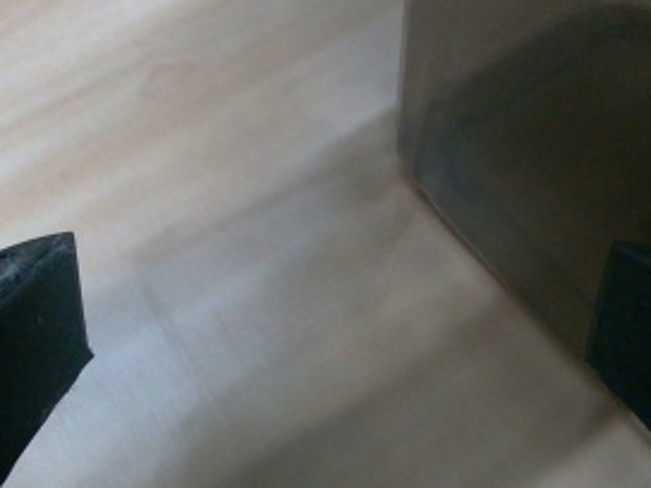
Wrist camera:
What depth would a depth sensor at the camera report for the surface at x=640, y=345? (Unit: centimeters) Leave out the unit.
7.9

the depth at the surface at x=467, y=379? (Unit: centimeters) Leave out the unit.
13.7

How far off is the surface at x=364, y=302 from whoever took this picture? (Unit: centimeters) Leave out the unit.
14.5

Say the depth of the surface at x=503, y=240. (Unit: centimeters) Leave out the unit.
14.3

Let me know the depth of the surface at x=326, y=204. (Unit: centimeters) Leave out the unit.
15.8

